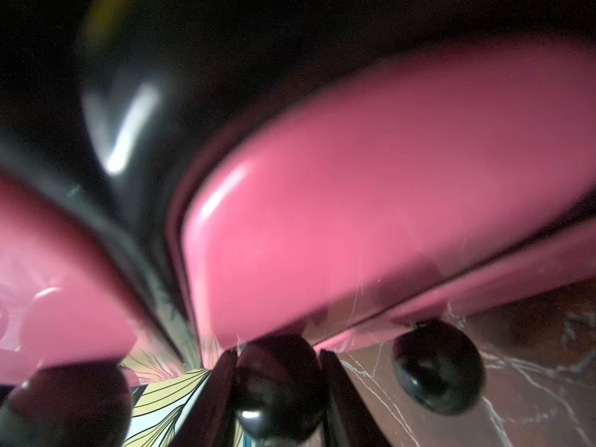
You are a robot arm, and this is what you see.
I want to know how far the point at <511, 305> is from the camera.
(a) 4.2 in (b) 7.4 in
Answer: a
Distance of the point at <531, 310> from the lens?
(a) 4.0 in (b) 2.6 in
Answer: a
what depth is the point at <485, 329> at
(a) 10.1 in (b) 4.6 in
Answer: b
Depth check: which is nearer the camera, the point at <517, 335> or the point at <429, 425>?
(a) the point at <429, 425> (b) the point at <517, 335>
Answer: b
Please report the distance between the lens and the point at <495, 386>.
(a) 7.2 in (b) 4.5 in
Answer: b
